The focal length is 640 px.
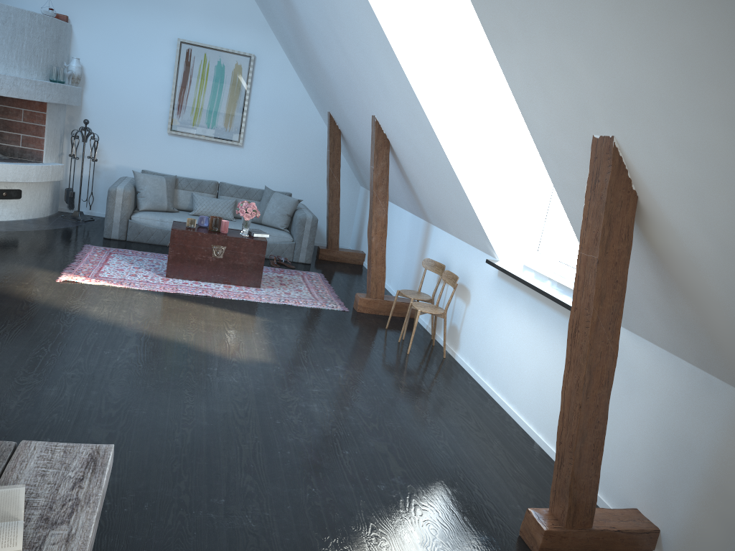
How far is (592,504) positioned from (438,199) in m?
3.12

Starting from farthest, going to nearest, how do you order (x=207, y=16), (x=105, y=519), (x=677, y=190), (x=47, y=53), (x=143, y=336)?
(x=207, y=16) → (x=47, y=53) → (x=143, y=336) → (x=105, y=519) → (x=677, y=190)

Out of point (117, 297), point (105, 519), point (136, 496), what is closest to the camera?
point (105, 519)

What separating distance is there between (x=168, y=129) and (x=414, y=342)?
15.5ft

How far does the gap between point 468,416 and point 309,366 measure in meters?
1.18

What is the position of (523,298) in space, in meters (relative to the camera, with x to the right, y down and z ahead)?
(1.09, 0.16, 4.45)

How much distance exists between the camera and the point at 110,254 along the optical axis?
661 centimetres

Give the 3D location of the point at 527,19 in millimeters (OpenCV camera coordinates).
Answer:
(631, -1013, 2514)

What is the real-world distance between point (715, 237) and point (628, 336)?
1251mm

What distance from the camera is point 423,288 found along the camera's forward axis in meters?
6.29

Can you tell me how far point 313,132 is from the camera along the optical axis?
8766mm

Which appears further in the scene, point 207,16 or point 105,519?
point 207,16

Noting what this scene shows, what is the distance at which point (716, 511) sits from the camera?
272 centimetres

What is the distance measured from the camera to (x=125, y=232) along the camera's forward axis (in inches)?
287

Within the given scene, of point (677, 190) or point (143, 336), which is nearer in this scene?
point (677, 190)

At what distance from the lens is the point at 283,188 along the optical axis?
29.1ft

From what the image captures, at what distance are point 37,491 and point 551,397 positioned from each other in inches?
125

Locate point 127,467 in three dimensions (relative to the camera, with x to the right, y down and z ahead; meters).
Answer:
(-1.12, 0.90, 2.98)

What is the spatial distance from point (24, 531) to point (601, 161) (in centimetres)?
225

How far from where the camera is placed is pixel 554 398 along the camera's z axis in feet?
13.0

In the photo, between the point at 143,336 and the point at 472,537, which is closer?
the point at 472,537

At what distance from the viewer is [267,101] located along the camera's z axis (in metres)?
8.52

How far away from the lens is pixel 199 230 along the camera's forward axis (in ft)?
20.4
